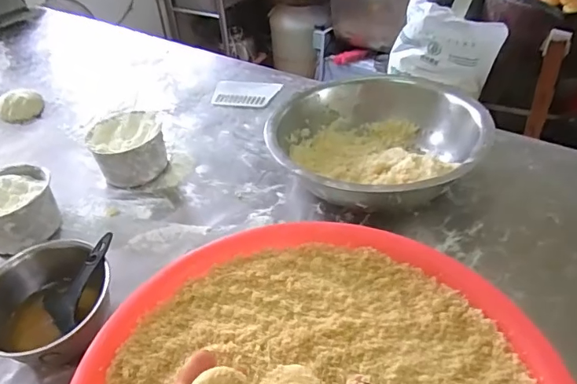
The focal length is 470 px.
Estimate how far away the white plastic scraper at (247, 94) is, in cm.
113.3
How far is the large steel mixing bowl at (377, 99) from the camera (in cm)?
80.3
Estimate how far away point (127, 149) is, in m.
0.88
